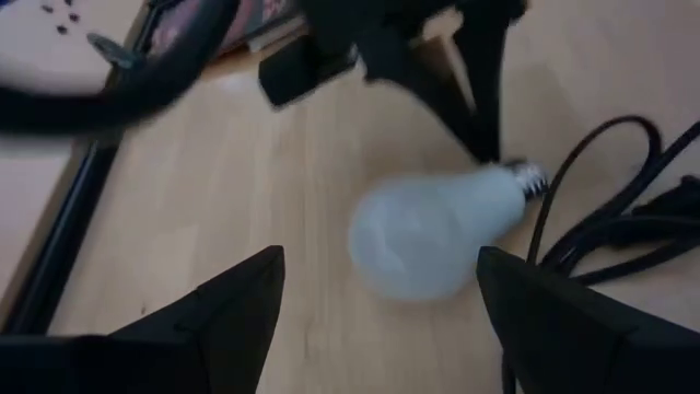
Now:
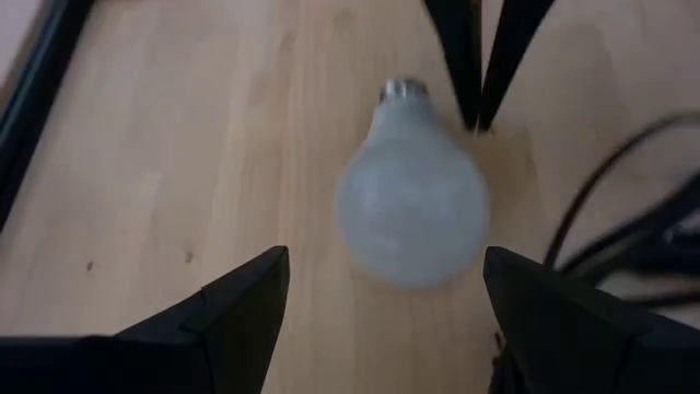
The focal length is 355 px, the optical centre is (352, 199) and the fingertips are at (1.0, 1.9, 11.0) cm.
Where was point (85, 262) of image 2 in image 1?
[139, 307]
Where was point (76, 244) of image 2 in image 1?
[129, 291]
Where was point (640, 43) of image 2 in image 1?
[584, 72]
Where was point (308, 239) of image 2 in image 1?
[332, 274]
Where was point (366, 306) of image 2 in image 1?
[388, 323]
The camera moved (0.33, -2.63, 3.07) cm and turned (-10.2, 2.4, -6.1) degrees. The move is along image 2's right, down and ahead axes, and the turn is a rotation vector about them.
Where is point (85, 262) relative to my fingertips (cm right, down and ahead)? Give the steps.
In image 1: (139, 307)
Lens distortion: small
With the camera's turn undone = (139, 307) rotated by (10.2, -2.4, 6.1) degrees = (119, 219)
Parallax in y = 219 - 262 = -43 px
Pixels from centre = 219 - 199 = 20 px
Depth = (focal length × move down - pixels from centre × move ahead) / parallax = (355 × (-2.63) - 20 × 3.07) / (-43) = (-933.65 - 61.4) / (-43) = -995.05 / (-43) = 23.1 cm
Right of the camera ≈ -17.6 cm
Down from the camera ≈ 4.1 cm
From the fingertips = (right, down, depth) - fingertips = (-17.6, 4.1, 23.1) - (1.0, 1.9, 11.0) = (-18.6, 2.2, 12.1) cm
Between the fingers? no
